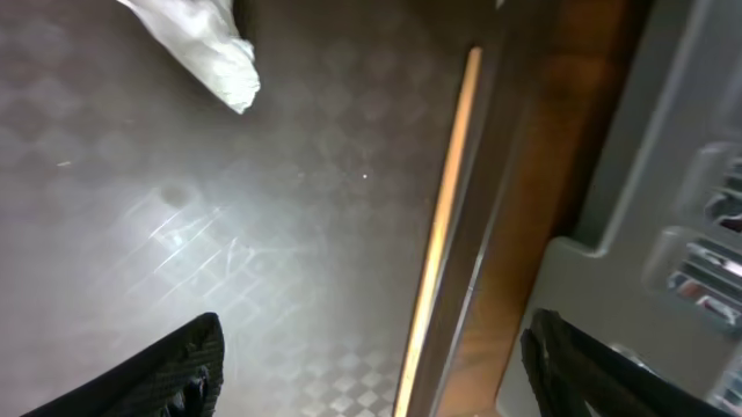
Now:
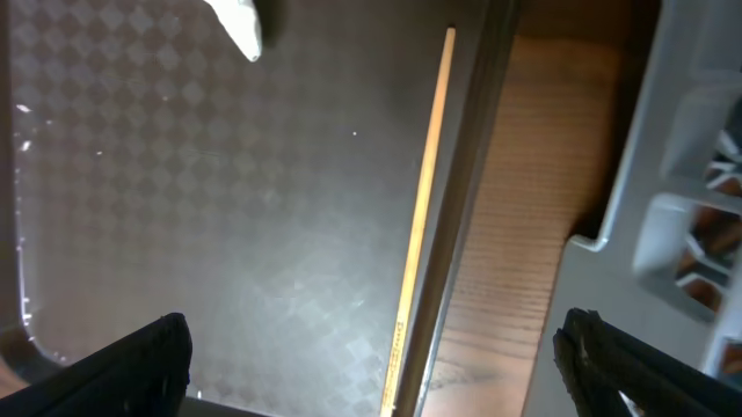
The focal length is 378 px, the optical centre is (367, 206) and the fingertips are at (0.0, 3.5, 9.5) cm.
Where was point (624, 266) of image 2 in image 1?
[629, 278]
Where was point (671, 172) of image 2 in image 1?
[684, 207]
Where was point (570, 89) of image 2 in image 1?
[569, 105]
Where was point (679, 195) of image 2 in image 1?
[691, 228]
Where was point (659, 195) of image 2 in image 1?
[672, 226]
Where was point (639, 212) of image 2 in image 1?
[648, 235]
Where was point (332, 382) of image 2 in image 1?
out of view
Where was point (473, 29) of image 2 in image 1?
[497, 48]
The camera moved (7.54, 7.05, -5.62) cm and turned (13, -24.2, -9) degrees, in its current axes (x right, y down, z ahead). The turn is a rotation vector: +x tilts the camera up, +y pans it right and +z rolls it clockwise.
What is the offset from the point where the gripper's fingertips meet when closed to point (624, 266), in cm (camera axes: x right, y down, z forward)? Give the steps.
Match in image 1: (629, 278)
Lens distortion: small
Without the rotation = (629, 278) rotated by (-13, 24.2, 9) degrees = (1025, 547)
Shift in x = 1025 − 624 = 401 px
Pixels from centre = 1025 − 367 = 658 px
Depth = (focal length × move right − pixels from centre × move ahead) ÷ shift = (378 × 7.54 − 658 × (-5.62)) ÷ 401 = (2850.12 − (-3697.96)) ÷ 401 = 6548.08 ÷ 401 = 16.3 cm
Right of the camera = (x − centre x) × depth ÷ focal length = (624 − 367) × 16.3 ÷ 378 = 11.1 cm
Down from the camera = (y − centre y) × depth ÷ focal length = (266 − 206) × 16.3 ÷ 378 = 2.6 cm
Offset = (right, down, depth) − fingertips = (11.1, 2.6, 16.3) − (0.0, 3.5, 9.5) = (11.1, -0.9, 6.8) cm
Is that point where the fingertips would close? no
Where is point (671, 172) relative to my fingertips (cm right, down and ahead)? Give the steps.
Match in image 1: (684, 207)
Lens distortion: small
Without the rotation = (684, 207) rotated by (-13, 24.2, 9) degrees = (1177, 447)
Shift in x = 1177 − 671 = 506 px
Pixels from centre = 1177 − 367 = 810 px
Depth = (focal length × move right − pixels from centre × move ahead) ÷ shift = (378 × 7.54 − 810 × (-5.62)) ÷ 506 = (2850.12 − (-4552.2)) ÷ 506 = 7402.32 ÷ 506 = 14.6 cm
Right of the camera ≈ 11.9 cm
Down from the camera ≈ -1.4 cm
Offset = (right, down, depth) − fingertips = (11.9, -1.4, 14.6) − (0.0, 3.5, 9.5) = (11.9, -4.9, 5.1) cm
Is that point where the fingertips would close? no
